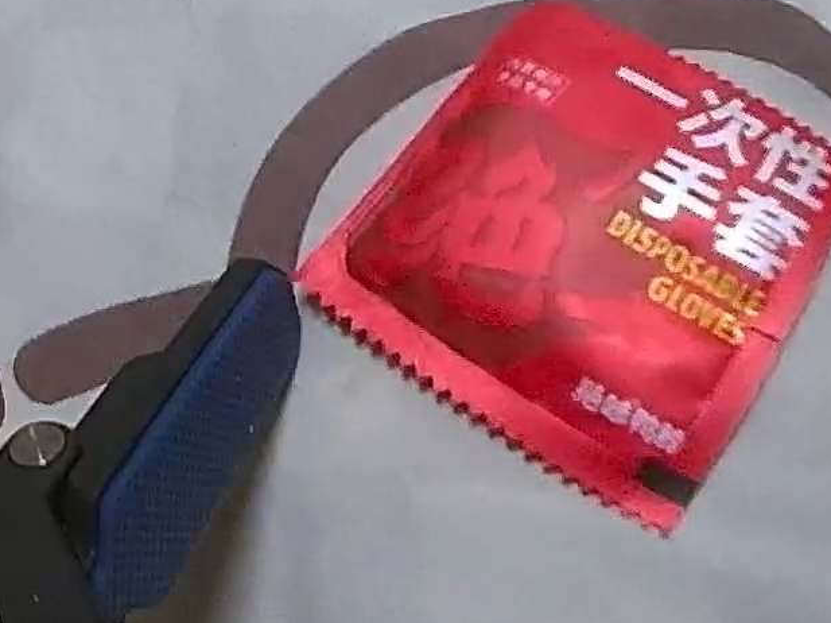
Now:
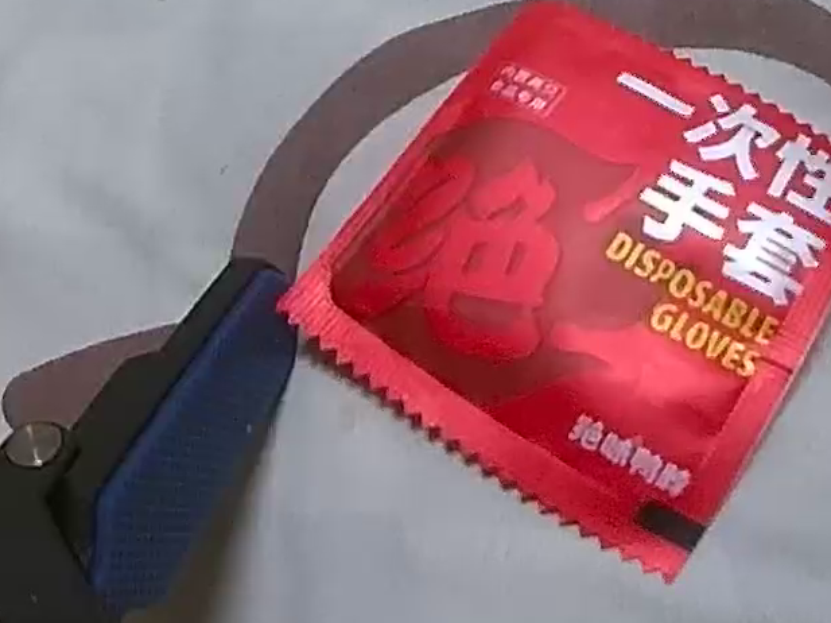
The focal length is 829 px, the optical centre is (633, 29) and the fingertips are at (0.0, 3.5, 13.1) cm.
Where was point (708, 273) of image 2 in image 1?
[701, 250]
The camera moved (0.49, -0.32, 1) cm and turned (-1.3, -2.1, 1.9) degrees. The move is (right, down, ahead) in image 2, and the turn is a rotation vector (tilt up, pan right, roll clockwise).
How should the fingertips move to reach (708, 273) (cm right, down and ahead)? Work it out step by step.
In image 1: (701, 250)
Lens distortion: small
With the camera's turn undone = (701, 250) rotated by (1.3, 2.1, -1.9) degrees = (738, 228)
Parallax in y = 228 - 273 = -45 px
Pixels from centre = 228 - 29 = 199 px
Depth = (focal length * move down - pixels from centre * move ahead) / parallax = (829 * (-0.32) - 199 * 1) / (-45) = (-265.28 - 199) / (-45) = -464.28 / (-45) = 10.3 cm
Right of the camera = (x - centre x) * depth / focal length = (708 - 633) * 10.3 / 829 = 0.9 cm
Down from the camera = (y - centre y) * depth / focal length = (273 - 29) * 10.3 / 829 = 3.0 cm
From the fingertips = (right, down, depth) - fingertips = (0.9, 3.0, 10.3) - (0.0, 3.5, 13.1) = (0.9, -0.5, -2.8) cm
Between the fingers? maybe
